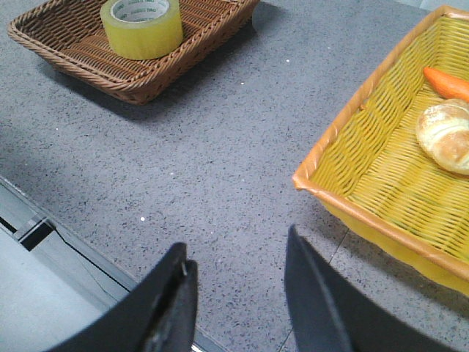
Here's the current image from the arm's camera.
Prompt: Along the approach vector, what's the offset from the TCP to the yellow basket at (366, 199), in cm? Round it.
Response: approx. 23 cm

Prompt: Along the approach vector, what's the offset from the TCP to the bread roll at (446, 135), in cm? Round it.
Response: approx. 26 cm

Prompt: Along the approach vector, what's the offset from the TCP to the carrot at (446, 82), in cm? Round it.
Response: approx. 36 cm

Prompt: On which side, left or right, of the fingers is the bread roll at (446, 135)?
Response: right

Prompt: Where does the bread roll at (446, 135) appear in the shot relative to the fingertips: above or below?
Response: above

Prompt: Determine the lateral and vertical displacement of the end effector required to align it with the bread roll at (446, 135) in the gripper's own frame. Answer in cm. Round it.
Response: right 21 cm; down 3 cm

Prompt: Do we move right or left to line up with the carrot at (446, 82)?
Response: right

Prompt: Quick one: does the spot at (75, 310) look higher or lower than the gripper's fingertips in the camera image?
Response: lower

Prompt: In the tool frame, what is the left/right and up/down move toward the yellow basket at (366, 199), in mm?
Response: right 129 mm; down 85 mm

